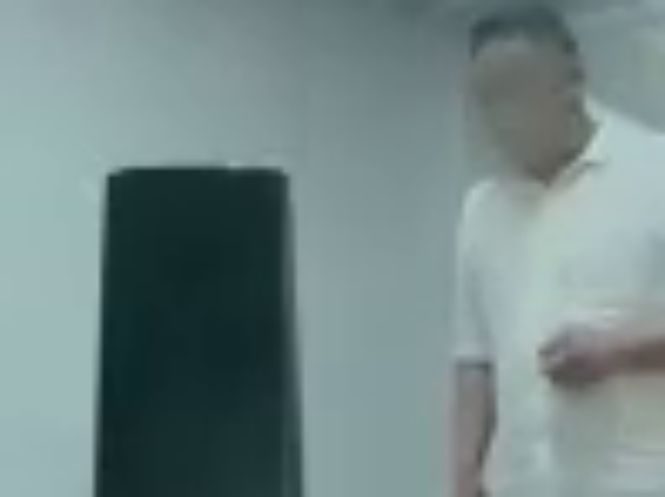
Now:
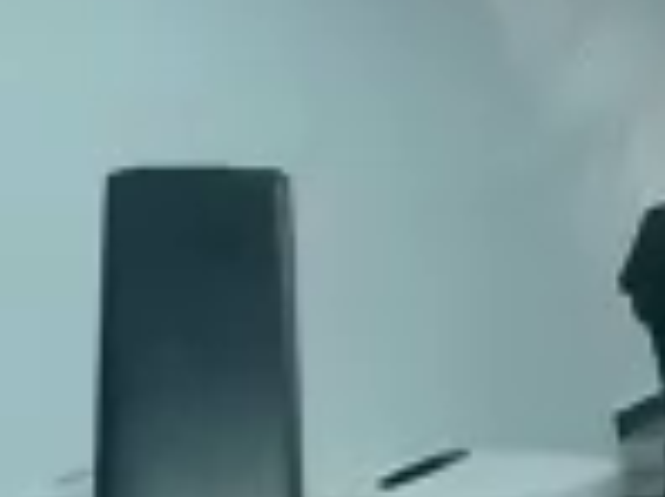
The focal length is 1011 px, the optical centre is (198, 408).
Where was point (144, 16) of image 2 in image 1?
[61, 167]
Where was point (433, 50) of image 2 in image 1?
[336, 236]
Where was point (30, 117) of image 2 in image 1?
out of view
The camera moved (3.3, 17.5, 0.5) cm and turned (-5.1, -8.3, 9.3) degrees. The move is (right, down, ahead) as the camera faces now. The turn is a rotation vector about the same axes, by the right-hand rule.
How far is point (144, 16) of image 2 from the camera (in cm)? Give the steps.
Match in image 1: (61, 167)
Lens distortion: too large to triangulate
Estimated depth ≈ 221.5 cm
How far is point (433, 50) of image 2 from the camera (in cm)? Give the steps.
Match in image 1: (336, 236)
Lens distortion: too large to triangulate
Estimated depth ≈ 280.8 cm
